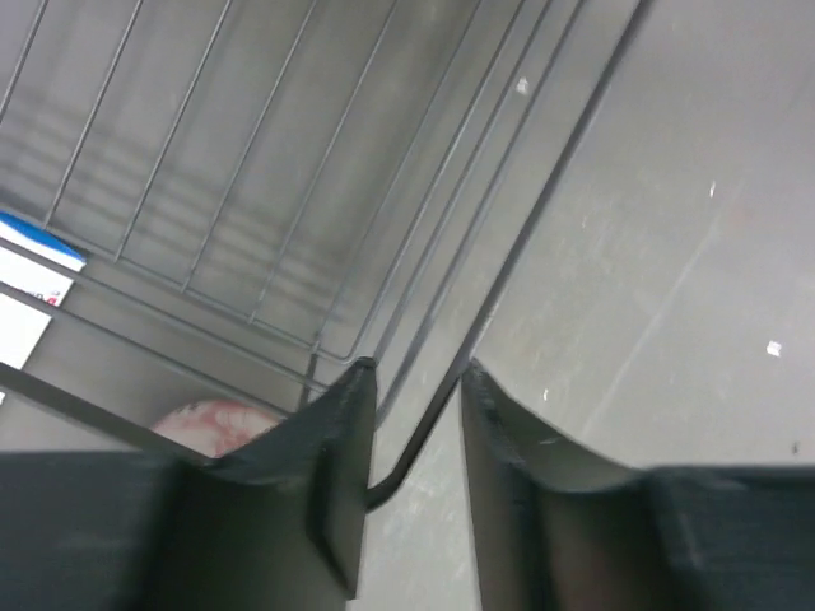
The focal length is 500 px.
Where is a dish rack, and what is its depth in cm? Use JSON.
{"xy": [270, 209], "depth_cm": 22.8}
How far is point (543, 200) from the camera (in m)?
0.24
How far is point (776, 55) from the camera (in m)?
0.23
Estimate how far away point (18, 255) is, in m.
0.22
